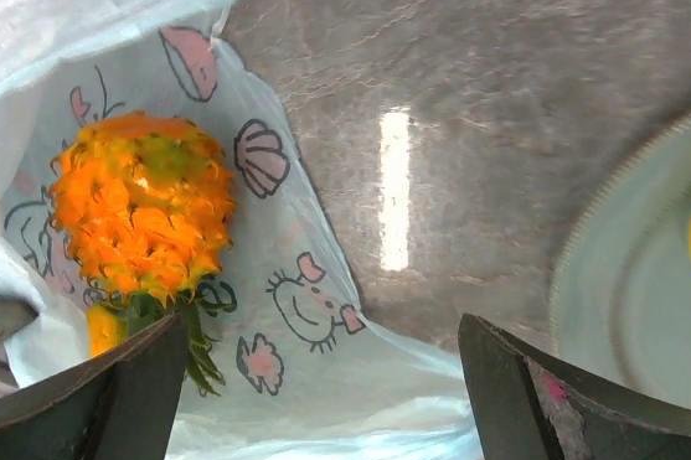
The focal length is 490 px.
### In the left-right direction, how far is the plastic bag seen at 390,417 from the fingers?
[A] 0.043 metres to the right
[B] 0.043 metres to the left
A

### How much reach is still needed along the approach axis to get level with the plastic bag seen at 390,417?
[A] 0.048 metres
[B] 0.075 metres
A

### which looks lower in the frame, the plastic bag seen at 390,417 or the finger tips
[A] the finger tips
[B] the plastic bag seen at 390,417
B

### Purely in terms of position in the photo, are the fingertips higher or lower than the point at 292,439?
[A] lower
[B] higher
B

